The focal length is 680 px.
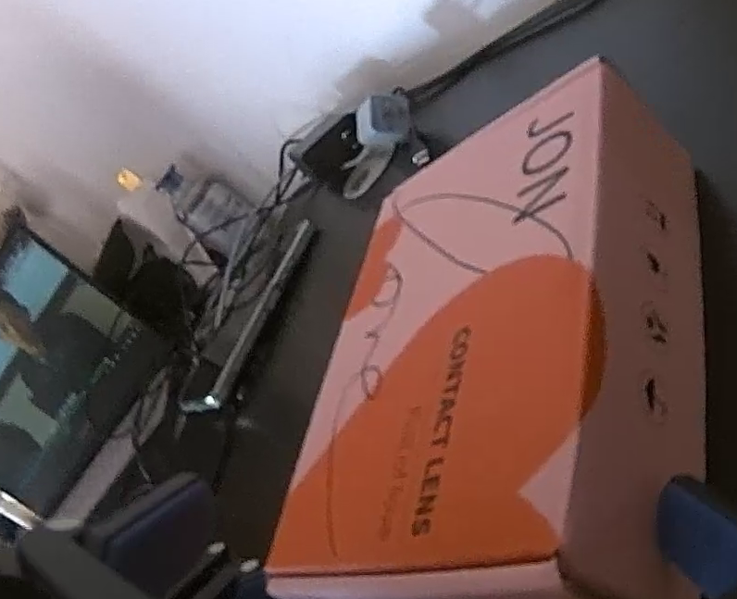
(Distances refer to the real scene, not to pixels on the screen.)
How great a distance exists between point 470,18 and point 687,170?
0.332 metres

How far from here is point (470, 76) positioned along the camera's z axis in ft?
1.588

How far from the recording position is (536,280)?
159 mm

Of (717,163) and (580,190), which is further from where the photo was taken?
(717,163)

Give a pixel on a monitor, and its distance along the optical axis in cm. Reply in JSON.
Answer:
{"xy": [37, 366], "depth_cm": 77.5}

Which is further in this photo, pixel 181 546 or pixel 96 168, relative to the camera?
pixel 96 168

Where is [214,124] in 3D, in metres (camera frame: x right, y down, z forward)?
(-0.173, -0.194, 0.735)

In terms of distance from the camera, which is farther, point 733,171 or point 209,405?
point 209,405

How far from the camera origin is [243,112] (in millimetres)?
702

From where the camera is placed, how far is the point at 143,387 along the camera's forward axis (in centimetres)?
79.2

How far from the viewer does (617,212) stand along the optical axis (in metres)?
0.167

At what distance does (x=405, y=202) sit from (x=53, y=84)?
0.716 metres

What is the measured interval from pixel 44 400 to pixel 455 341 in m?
0.766

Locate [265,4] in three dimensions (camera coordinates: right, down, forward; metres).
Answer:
(-0.096, -0.262, 0.568)

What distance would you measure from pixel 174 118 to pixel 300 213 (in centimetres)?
24.4

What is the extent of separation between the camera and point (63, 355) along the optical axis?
773 mm

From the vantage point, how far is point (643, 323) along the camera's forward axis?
15.7 cm

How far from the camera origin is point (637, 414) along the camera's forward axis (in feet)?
0.450
